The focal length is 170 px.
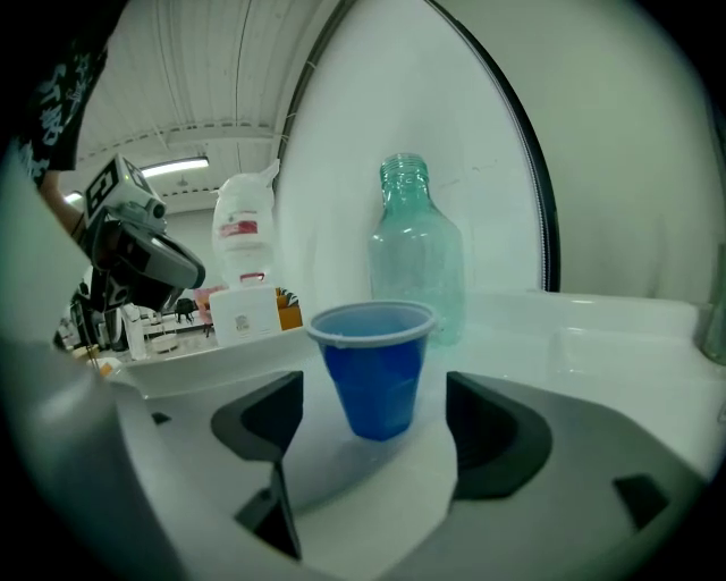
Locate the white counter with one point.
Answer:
(589, 339)

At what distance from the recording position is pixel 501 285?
21.5 cm

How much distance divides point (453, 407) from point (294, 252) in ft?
5.608

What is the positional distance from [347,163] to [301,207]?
30.65 inches

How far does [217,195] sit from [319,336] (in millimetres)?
910

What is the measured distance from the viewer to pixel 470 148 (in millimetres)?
210

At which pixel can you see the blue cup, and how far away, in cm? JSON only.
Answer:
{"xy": [371, 369], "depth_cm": 7.3}

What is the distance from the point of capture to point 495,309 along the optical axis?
22.2 cm

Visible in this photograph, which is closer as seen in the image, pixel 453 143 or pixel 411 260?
pixel 411 260

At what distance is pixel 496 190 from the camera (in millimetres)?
197

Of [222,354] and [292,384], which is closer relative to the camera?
[292,384]

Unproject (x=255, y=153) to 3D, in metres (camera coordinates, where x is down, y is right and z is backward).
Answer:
(-2.036, -1.662, -1.926)

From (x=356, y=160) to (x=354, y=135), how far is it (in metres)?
0.106

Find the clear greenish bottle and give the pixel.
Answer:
[416, 255]

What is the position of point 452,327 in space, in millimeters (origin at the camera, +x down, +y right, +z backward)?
(46, 102, -186)

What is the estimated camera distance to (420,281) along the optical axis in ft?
0.574

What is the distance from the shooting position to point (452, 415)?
0.064 m

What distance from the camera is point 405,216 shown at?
0.185 m

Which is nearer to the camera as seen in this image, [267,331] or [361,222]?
[361,222]

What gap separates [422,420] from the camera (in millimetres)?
95
